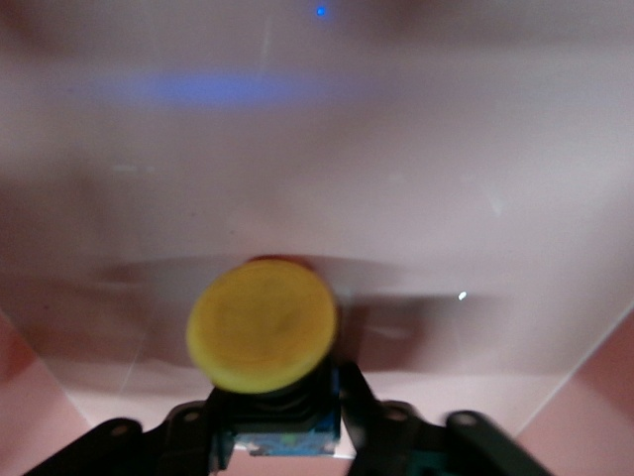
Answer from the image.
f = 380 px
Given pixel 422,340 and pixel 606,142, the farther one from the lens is pixel 422,340.
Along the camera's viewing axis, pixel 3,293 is fourteen centimetres out.
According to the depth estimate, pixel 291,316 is ten centimetres from the camera.
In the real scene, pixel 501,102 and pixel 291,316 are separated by seven centimetres, point to point.
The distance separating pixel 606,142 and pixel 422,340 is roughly eight centimetres.
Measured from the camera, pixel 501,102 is eight centimetres away.
